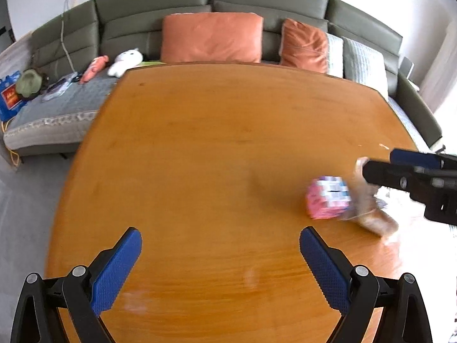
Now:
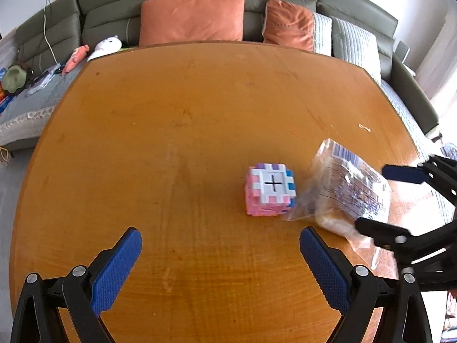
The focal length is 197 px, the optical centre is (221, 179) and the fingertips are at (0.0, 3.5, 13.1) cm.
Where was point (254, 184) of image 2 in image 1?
[321, 192]
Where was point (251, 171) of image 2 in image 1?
[316, 182]
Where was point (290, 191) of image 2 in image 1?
[345, 197]
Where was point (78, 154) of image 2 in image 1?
[136, 162]
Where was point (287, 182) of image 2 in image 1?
[343, 190]
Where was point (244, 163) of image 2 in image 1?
[300, 175]
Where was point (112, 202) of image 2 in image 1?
[185, 209]
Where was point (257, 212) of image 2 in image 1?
[320, 215]
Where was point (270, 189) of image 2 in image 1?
[332, 196]
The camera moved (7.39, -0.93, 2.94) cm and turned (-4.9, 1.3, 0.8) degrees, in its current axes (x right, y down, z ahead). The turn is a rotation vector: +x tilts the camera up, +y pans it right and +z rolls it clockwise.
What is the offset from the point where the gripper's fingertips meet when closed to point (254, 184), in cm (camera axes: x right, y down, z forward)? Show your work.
In image 1: (321, 192)
Lens distortion: too large to triangulate
Estimated depth ≈ 16.2 cm
Right of the camera = (x - centre x) * depth / focal length = (254 - 221) * 16.2 / 197 = 2.7 cm
Down from the camera = (y - centre y) * depth / focal length = (184 - 179) * 16.2 / 197 = 0.4 cm
Offset = (right, down, depth) - fingertips = (2.7, 0.4, 16.2) - (0.0, 3.5, 13.1) = (2.7, -3.1, 3.1) cm
Is that point where the fingertips would close? no
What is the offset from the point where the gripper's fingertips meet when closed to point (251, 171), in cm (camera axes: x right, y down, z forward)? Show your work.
In image 1: (316, 182)
Lens distortion: too large to triangulate
Estimated depth ≈ 16.7 cm
Right of the camera = (x - centre x) * depth / focal length = (251 - 221) * 16.7 / 197 = 2.5 cm
Down from the camera = (y - centre y) * depth / focal length = (171 - 179) * 16.7 / 197 = -0.7 cm
Offset = (right, down, depth) - fingertips = (2.5, -0.7, 16.7) - (0.0, 3.5, 13.1) = (2.5, -4.2, 3.6) cm
Is that point where the fingertips would close? no
